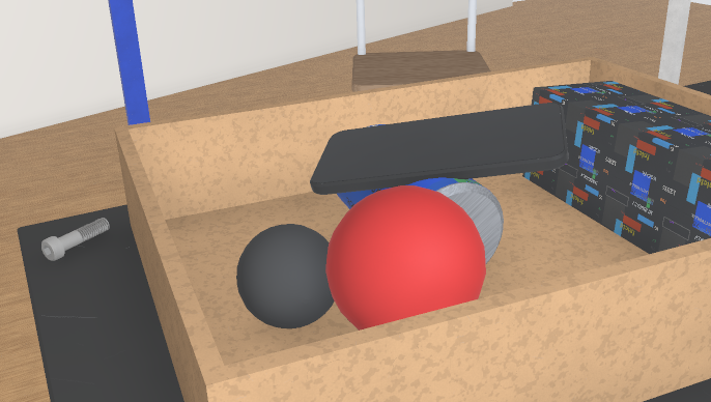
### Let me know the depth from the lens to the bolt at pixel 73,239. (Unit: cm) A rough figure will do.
50cm

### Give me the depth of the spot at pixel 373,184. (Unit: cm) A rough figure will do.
44cm

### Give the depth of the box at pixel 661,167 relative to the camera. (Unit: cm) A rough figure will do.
45cm

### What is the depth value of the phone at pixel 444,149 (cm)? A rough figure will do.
45cm

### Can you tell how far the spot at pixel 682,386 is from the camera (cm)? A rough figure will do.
36cm

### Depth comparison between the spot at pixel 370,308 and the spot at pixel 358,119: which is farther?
the spot at pixel 358,119

